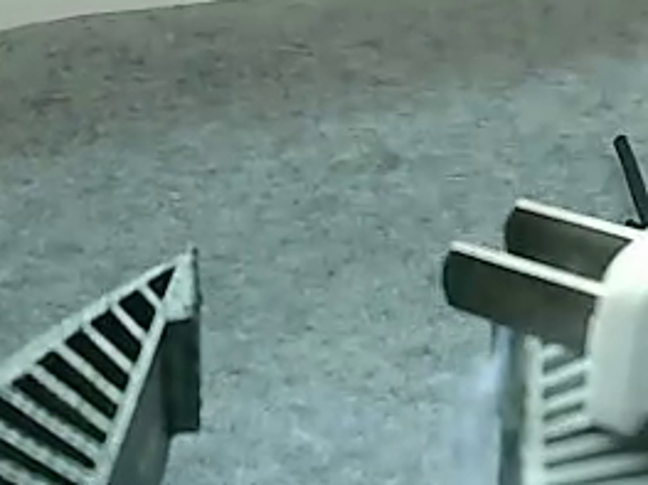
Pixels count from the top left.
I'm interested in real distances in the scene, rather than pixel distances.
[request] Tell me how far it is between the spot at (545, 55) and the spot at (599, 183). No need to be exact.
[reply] Estimated: 10 cm.
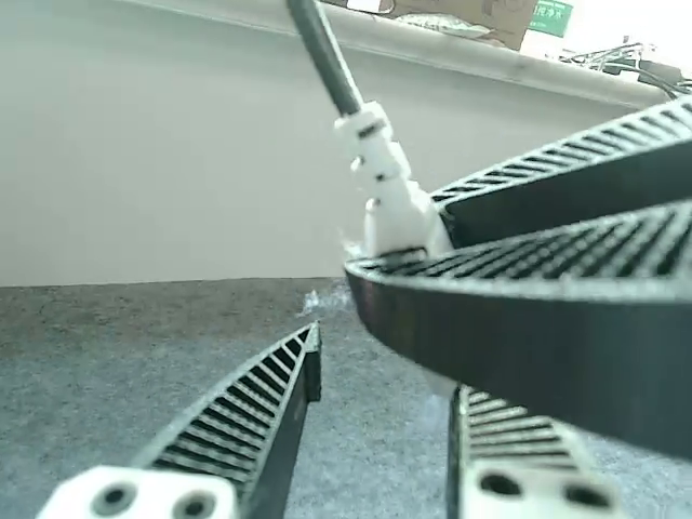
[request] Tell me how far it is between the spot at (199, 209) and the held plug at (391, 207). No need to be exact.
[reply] Estimated: 40 cm.
